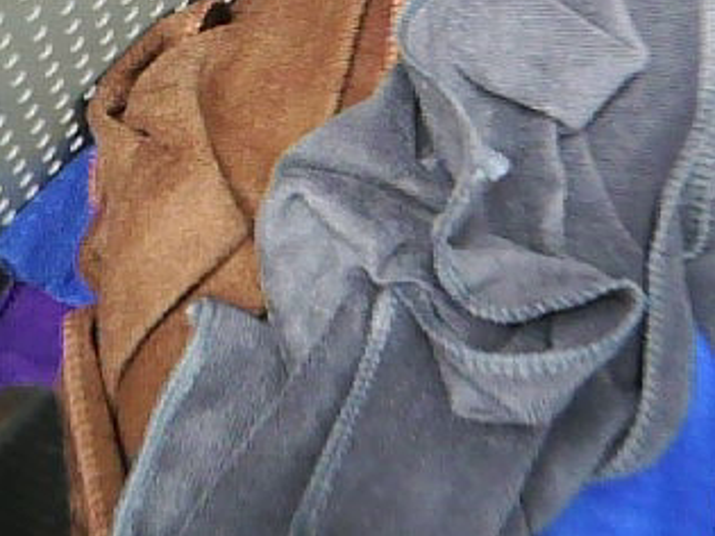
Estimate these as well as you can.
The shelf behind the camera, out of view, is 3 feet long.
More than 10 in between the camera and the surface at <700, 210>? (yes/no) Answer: yes
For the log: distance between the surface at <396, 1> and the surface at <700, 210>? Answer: 4.6 in
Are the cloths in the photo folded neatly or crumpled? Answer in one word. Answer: Crumpled
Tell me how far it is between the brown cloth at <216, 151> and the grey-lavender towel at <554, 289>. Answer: 4.2 in
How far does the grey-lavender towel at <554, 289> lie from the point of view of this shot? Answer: 12.5 in
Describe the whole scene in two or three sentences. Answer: A pile of soft cloths with stitched edges lies bunched up, with grey fabric in front and brown fabric beside it. Bits of bright blue and purple show at the sides. A pale surface with rows of small holes or dots is visible in the upper left corner.
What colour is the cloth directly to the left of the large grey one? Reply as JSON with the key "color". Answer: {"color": "brown"}
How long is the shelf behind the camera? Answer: The shelf behind the camera is 3 feet long.
